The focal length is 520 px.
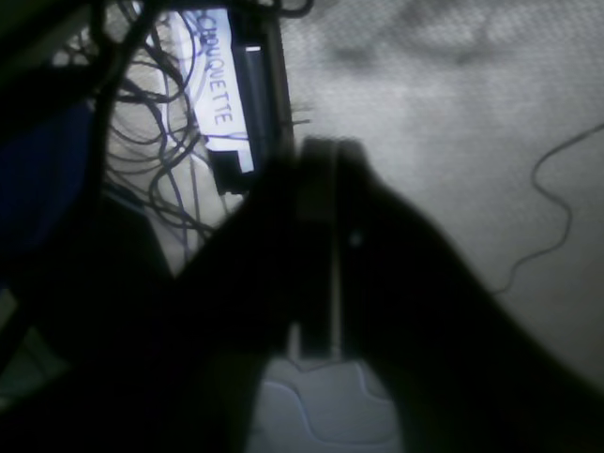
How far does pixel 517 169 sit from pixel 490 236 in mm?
113

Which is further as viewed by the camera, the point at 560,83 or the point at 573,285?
the point at 573,285

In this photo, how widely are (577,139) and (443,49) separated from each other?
21.4cm

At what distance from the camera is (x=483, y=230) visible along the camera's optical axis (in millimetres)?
725

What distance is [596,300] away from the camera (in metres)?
0.787

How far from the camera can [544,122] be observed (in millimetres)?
624

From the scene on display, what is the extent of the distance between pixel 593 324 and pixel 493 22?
1.746ft

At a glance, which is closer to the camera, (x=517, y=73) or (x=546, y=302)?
(x=517, y=73)

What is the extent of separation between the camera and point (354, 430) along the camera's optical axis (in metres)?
0.993

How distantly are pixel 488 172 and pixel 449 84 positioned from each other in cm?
13.6

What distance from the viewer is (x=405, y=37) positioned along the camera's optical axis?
1.893 ft

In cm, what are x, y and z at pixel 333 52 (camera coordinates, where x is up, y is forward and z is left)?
(20.4, 59.4, -3.7)

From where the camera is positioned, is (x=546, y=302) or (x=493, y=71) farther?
(x=546, y=302)

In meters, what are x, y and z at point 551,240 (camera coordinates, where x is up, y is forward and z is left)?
(-0.020, 0.727, -0.360)

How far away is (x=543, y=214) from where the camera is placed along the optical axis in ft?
2.302

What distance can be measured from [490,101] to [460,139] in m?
0.058

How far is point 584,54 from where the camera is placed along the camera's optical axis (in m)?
0.571

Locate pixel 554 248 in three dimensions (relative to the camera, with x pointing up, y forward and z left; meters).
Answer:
(-0.031, 0.733, -0.369)

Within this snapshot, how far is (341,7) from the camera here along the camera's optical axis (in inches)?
22.13

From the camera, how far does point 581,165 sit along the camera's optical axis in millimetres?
651

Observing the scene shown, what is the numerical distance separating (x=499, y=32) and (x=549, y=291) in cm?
42.0
